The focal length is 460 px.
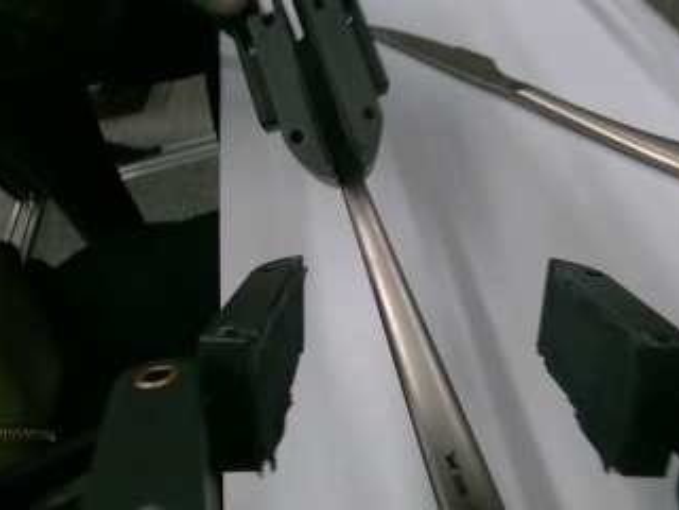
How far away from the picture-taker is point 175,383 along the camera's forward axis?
0.068 m

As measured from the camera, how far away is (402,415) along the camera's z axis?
0.164 metres

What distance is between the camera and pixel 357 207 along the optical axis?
4.42 inches

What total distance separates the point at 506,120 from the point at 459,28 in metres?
0.089

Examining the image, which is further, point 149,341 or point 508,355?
point 149,341

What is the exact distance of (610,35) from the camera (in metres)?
0.247

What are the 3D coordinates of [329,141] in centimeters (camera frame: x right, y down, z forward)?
(-0.2, -2.9, 11.7)

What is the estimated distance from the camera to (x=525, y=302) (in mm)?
175

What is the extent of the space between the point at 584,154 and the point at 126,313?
273 mm

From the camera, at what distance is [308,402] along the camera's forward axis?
0.176 m

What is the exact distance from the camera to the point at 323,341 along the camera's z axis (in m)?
0.188

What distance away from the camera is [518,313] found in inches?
6.82

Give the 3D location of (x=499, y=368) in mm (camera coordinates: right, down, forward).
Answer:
(58, 41, 164)

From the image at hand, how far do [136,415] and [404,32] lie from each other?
0.937 ft

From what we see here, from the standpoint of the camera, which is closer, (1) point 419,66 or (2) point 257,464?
(2) point 257,464

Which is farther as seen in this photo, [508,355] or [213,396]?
[508,355]

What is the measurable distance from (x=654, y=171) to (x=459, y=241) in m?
0.093

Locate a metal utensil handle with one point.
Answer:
(395,309)
